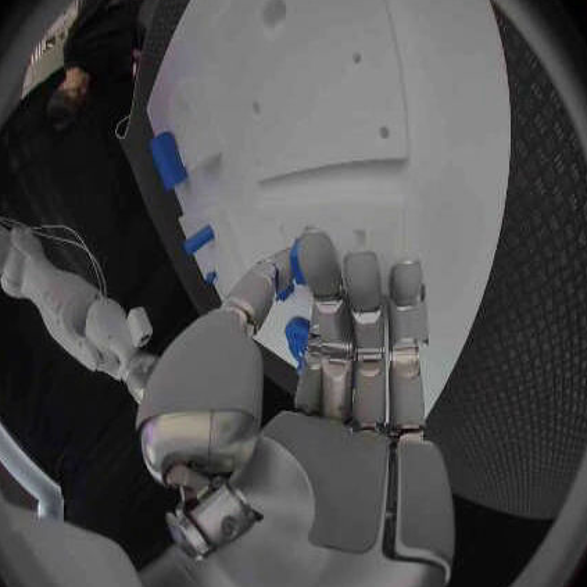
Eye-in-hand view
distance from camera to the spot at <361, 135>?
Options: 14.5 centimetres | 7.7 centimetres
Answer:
7.7 centimetres
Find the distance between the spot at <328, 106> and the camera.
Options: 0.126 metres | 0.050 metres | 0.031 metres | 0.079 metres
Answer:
0.079 metres
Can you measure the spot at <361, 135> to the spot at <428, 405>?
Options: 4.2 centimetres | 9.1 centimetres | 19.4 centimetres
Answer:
19.4 centimetres
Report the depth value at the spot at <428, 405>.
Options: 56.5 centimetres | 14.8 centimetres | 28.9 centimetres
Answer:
14.8 centimetres
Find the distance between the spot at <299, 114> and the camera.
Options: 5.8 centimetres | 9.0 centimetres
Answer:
9.0 centimetres
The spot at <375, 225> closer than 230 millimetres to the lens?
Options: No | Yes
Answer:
Yes
